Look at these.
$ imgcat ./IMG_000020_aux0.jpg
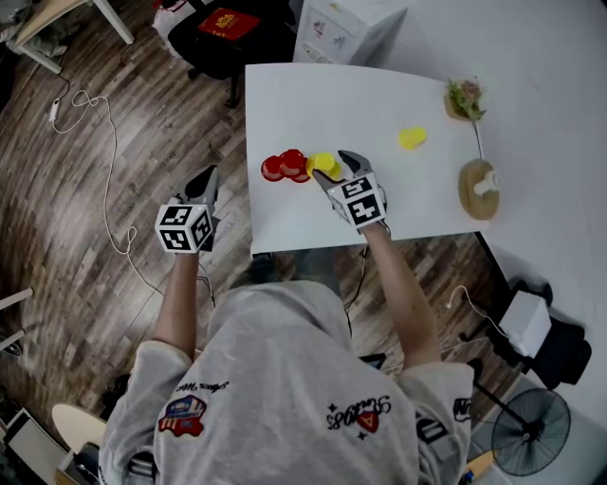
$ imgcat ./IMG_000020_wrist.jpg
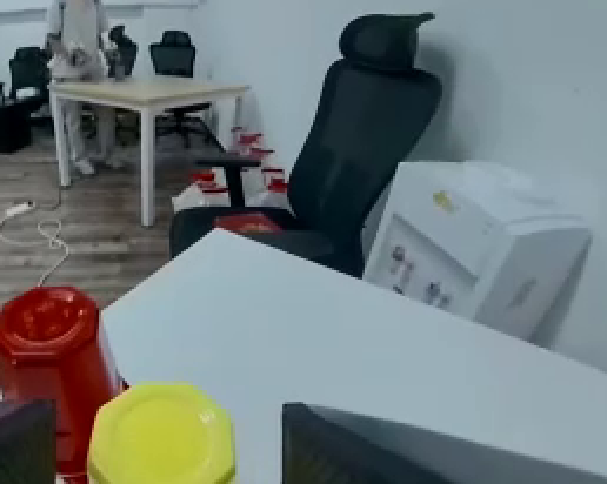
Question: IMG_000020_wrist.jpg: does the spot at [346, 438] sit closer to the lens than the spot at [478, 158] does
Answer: Yes.

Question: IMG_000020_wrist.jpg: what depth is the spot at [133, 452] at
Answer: About 8.0 cm.

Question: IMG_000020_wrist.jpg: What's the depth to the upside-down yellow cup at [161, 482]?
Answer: About 7.8 cm.

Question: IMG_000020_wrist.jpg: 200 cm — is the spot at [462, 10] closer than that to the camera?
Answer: Yes.

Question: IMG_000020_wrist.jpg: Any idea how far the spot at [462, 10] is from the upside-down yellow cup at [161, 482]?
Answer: About 115.5 cm.

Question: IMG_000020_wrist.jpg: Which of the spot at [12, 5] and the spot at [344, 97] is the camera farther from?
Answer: The spot at [12, 5].

